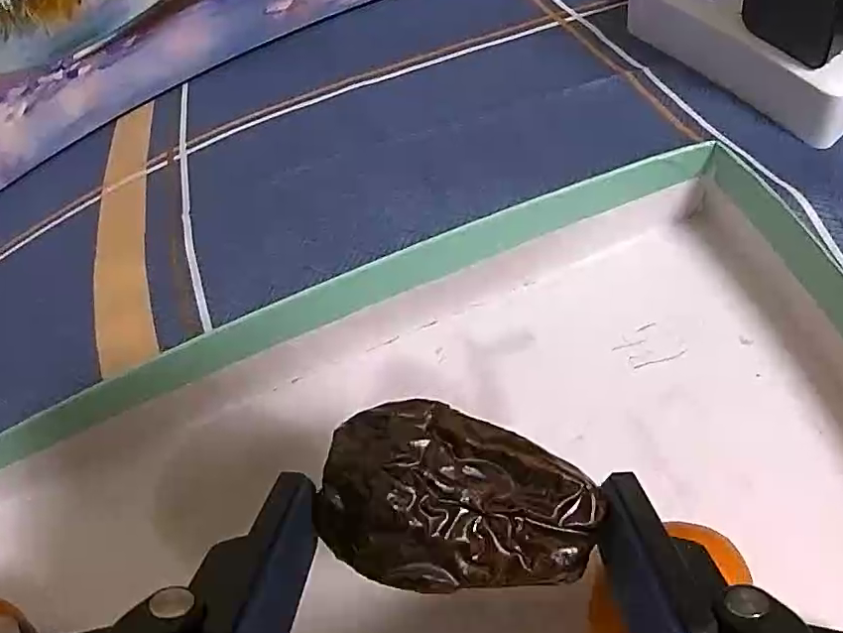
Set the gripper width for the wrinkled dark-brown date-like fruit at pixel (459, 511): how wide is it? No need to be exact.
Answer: The wrinkled dark-brown date-like fruit at pixel (459, 511): about 3 cm.
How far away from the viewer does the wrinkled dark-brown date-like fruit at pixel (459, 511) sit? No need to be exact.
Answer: Approximately 10 cm.
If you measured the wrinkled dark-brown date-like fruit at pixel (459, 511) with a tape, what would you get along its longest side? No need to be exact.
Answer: It measures roughly 5 cm.
